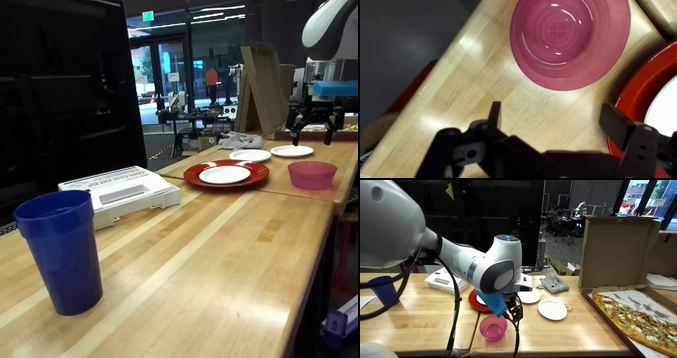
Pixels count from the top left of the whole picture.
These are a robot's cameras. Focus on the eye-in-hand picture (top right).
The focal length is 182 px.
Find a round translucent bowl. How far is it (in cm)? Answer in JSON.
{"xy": [566, 40], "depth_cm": 22.3}
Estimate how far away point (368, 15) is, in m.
1.067
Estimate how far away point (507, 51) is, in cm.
22.2
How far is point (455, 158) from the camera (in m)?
0.095
